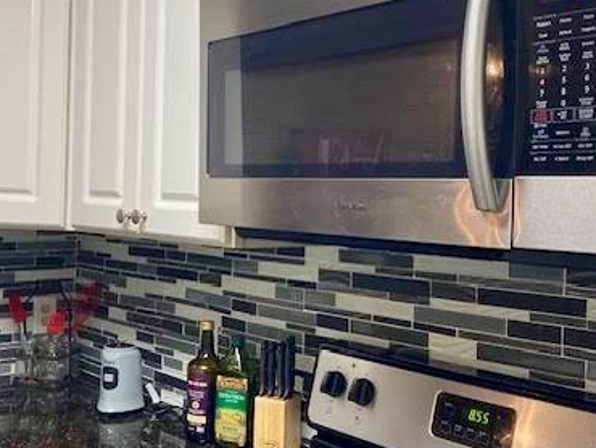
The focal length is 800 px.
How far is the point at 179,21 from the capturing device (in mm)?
1567

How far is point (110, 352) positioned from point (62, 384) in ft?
1.26

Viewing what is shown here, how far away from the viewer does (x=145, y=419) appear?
1990mm

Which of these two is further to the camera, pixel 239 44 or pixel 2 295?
pixel 2 295

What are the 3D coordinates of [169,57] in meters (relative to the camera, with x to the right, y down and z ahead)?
(-0.26, -0.33, 1.59)

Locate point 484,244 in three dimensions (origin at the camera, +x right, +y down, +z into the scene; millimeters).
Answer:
(222, 24, 978)

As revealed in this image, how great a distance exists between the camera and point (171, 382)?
209 centimetres

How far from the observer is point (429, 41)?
3.44 ft

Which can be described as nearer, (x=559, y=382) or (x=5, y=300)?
(x=559, y=382)

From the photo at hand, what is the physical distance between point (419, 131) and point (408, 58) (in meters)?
0.10

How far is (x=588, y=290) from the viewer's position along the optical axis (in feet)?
4.14

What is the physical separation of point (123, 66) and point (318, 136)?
0.71 metres

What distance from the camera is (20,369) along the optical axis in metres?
2.39

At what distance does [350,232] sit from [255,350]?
79cm

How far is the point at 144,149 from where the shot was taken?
1.66m

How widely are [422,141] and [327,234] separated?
209mm

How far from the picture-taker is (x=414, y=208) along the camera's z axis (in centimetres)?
105

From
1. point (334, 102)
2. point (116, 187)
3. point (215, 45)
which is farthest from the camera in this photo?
point (116, 187)

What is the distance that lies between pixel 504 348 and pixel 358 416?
30 cm

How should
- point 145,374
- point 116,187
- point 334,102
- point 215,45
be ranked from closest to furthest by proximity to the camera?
point 334,102 → point 215,45 → point 116,187 → point 145,374

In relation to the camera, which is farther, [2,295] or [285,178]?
[2,295]

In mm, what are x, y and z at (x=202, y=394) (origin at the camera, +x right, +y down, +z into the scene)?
(-213, 376, 1771)

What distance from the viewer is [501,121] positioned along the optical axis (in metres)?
0.94
